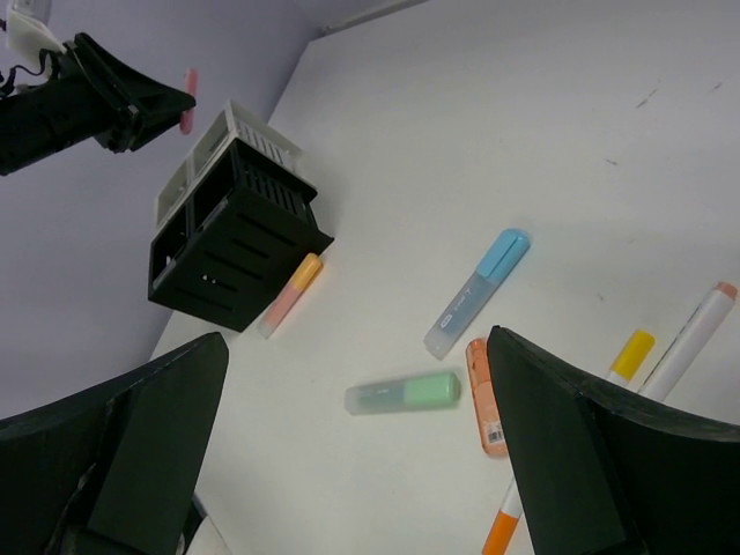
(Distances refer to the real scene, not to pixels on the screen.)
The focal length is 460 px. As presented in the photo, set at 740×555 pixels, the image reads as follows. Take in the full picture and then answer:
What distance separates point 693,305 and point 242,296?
444mm

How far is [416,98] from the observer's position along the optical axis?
53.2cm

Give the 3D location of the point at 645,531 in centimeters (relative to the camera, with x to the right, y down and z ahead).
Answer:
(4.0, 3.7, 6.6)

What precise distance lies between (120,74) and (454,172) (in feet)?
1.145

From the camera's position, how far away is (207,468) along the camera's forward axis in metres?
0.543

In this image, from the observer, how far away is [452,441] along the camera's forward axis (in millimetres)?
336

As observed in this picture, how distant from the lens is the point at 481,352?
1.104 feet

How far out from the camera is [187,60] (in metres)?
0.735

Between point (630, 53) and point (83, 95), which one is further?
point (83, 95)

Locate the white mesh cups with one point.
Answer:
(237,130)

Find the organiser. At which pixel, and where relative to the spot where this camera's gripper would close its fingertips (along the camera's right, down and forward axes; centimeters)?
[232,249], offset (-14.6, -5.3, 34.8)

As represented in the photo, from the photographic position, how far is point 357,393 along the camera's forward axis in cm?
40.4

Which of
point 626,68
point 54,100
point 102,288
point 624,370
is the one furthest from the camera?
point 102,288

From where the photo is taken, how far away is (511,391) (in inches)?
4.89

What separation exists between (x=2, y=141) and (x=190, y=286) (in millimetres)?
208

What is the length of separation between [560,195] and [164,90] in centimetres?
41.8

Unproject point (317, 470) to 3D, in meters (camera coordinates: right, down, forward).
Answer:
(-0.050, 0.174, 0.419)

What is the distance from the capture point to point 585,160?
1.142 ft

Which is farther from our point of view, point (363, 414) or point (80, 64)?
point (80, 64)
